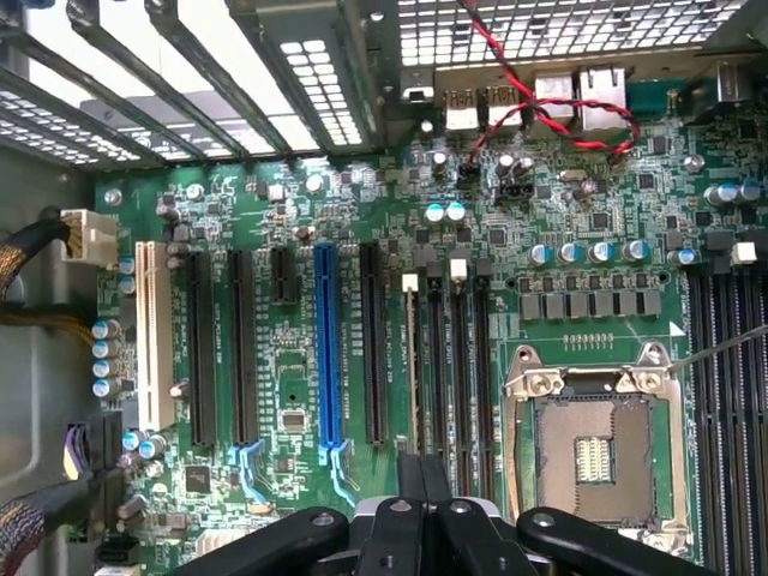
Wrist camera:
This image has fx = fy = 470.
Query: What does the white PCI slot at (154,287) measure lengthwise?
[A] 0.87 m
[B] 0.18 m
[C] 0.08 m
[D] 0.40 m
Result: C
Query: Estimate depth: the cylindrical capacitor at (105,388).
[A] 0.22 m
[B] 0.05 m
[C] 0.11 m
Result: A
